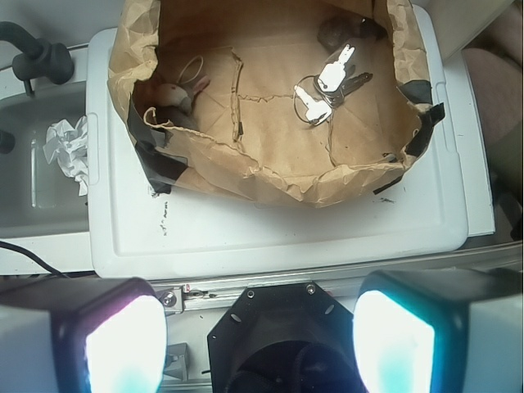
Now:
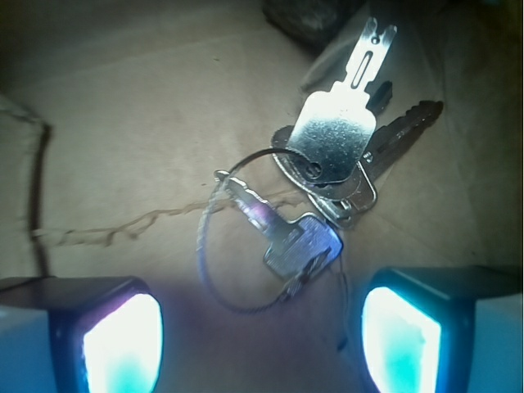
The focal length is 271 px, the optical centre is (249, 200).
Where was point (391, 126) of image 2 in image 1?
[353, 79]
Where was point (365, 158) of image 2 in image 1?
[342, 87]
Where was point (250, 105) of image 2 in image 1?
[308, 67]
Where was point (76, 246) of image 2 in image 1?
[248, 100]
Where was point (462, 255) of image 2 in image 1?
[372, 124]
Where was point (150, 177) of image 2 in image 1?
[273, 84]
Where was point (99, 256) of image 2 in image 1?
[255, 105]
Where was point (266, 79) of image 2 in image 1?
[314, 59]
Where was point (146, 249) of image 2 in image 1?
[269, 105]
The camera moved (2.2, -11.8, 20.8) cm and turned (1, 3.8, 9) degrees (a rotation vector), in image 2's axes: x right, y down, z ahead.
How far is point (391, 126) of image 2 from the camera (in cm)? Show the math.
Match in image 1: (353, 79)
Lens distortion: small
Without the rotation = (353, 79) rotated by (-1, -3.8, -9) degrees = (313, 74)
Disparity in x = 313 − 391 = -78 px
Pixels from centre = 313 − 249 = 64 px
Depth = (focal length × move right − pixels from centre × move ahead) ÷ disparity = (271 × 2.2 − 64 × 20.8) ÷ (-78) = (596.2 − 1331.2) ÷ (-78) = -735 ÷ (-78) = 9.4 cm
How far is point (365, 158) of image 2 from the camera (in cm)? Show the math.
Match in image 1: (342, 87)
Lens distortion: small
Without the rotation = (342, 87) rotated by (-1, -3.8, -9) degrees = (304, 83)
Disparity in y = 83 − 158 = -75 px
Pixels from centre = 83 − 200 = -117 px
Depth = (focal length × move down − pixels from centre × move ahead) ÷ disparity = (271 × (-11.8) − (-117) × 20.8) ÷ (-75) = (-3197.8 − (-2433.6)) ÷ (-75) = -764.2 ÷ (-75) = 10.2 cm
